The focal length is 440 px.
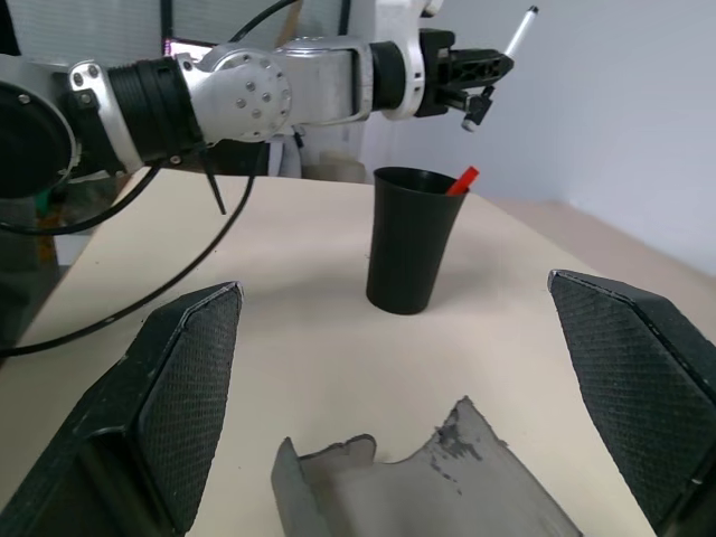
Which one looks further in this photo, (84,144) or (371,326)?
(371,326)

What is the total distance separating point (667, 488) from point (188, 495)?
73 millimetres

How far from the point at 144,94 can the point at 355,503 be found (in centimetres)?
24.8

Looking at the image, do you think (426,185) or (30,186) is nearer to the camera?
(30,186)

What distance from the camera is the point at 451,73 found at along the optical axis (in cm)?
33.1

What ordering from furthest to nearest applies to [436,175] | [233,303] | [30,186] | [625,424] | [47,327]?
[436,175] > [47,327] > [30,186] > [233,303] > [625,424]

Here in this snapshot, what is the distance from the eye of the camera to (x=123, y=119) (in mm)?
246

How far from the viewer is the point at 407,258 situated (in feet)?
1.189

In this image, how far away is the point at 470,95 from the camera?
1.100 feet

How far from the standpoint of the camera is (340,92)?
0.297 m

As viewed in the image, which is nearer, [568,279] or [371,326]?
[568,279]

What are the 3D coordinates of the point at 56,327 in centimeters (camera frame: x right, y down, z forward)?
(-20.8, 4.2, 30.5)

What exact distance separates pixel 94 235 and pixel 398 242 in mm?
306

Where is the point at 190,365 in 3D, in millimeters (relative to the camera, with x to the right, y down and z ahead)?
(-26, 16, 71)

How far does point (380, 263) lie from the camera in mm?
376

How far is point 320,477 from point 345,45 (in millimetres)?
261

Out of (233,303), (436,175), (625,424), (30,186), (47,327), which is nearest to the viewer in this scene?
(625,424)

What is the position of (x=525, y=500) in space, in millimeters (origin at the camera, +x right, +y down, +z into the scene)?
(78, 107, 200)

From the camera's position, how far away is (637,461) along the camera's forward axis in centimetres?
7.1

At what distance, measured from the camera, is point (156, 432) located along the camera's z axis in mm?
60

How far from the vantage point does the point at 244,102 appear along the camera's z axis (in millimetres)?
267

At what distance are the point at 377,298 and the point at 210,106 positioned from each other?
0.683 feet
